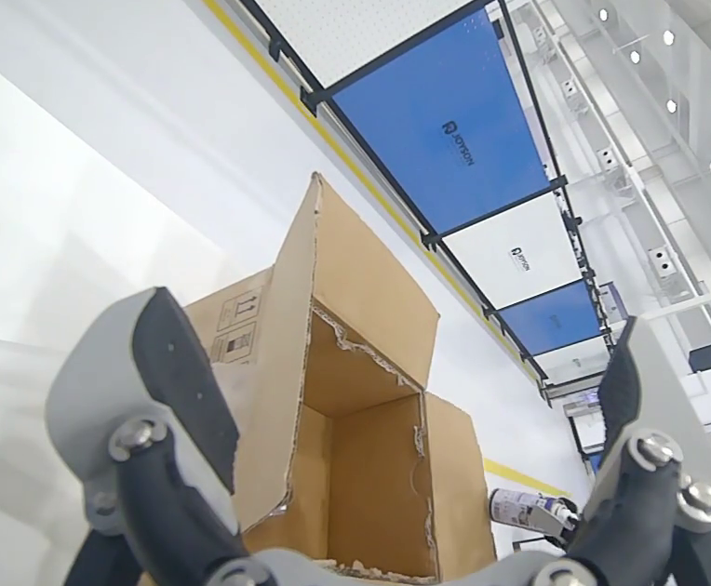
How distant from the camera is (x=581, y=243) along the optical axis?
333.9 cm

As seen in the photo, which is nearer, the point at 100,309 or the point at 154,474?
the point at 154,474

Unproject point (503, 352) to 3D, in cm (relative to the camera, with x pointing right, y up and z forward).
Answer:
(144.0, -58.2, 417.7)

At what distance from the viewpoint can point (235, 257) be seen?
60.92 inches

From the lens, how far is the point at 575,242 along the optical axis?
3.336 m

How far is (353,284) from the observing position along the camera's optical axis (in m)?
0.500

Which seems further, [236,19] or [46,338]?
[236,19]

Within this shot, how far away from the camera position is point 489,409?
3310mm

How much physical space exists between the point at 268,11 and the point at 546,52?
20.230 feet

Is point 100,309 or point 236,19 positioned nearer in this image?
point 100,309

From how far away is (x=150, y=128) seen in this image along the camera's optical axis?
4.661ft

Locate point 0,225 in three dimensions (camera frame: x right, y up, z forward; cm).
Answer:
(-29.9, 5.7, 39.2)

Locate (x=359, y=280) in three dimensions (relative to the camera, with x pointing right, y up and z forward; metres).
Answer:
(0.006, 0.014, 0.509)

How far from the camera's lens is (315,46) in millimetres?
2159

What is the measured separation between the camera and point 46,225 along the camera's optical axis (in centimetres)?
42.5

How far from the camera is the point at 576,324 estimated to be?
4.225 m

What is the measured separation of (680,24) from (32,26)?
7.108m

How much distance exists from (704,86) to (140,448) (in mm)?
7425

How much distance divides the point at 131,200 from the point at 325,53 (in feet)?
6.519

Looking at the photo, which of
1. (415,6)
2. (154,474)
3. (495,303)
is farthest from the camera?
(495,303)

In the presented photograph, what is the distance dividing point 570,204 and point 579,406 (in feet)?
10.364

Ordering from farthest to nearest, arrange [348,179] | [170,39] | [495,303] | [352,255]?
[495,303] → [348,179] → [170,39] → [352,255]

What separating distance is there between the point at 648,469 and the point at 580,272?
4015mm
